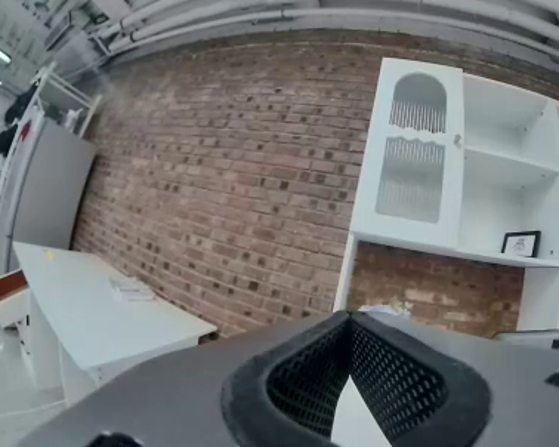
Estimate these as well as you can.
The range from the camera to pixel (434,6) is 26.0 in.
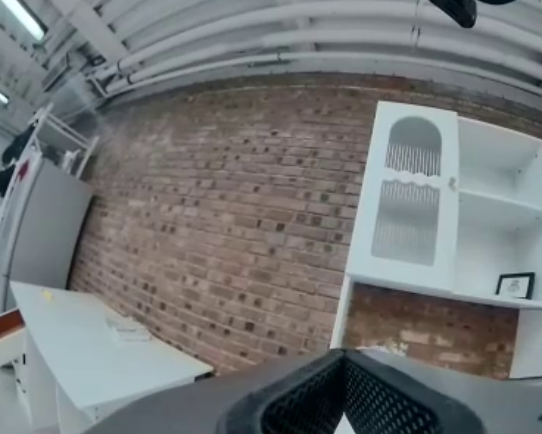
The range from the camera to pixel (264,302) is 37.3 in.
